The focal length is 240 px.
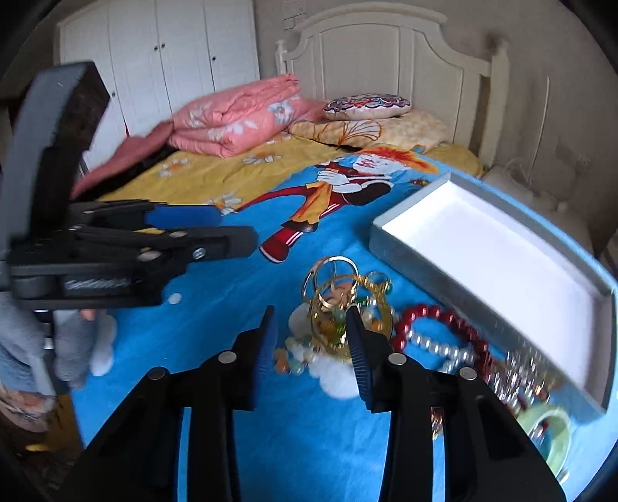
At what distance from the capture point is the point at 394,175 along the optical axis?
309 mm

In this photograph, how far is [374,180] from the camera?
11.87 inches

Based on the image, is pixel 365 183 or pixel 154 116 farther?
pixel 154 116

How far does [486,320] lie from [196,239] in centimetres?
18.2

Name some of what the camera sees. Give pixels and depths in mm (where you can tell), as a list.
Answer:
- grey box [406,251]: 169 mm
- folded pink quilt [240,116]: 795 mm
- white pearl string [437,348]
- red bead bracelet [444,317]

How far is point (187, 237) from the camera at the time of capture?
0.098 m

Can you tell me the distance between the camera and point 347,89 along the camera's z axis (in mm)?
1100

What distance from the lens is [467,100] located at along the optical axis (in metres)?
0.659

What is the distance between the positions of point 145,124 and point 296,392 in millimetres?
2107

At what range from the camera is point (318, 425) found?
11.4cm

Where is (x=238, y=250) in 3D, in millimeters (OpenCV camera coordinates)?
(-40, -3, 127)

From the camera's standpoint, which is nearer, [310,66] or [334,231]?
[334,231]

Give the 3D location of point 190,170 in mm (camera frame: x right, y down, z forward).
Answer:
(-476, -339, 816)

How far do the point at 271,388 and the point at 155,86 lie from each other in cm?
211.6

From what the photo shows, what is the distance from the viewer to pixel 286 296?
7.23 inches

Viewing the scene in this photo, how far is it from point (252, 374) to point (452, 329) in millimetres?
141

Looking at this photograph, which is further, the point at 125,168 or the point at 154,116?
the point at 154,116

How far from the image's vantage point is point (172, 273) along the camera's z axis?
0.082m
